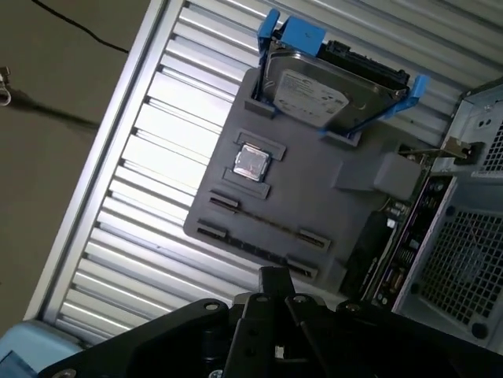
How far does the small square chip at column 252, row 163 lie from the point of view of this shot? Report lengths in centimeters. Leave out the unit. 34.4
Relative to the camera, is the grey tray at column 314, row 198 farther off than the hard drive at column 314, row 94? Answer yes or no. Yes.
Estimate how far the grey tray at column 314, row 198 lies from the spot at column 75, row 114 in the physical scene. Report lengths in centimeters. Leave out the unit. 108.9
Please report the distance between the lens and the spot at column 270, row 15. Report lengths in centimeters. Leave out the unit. 19.6
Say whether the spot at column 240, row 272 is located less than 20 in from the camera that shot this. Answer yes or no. Yes.
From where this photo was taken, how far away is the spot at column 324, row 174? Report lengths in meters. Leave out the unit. 0.357
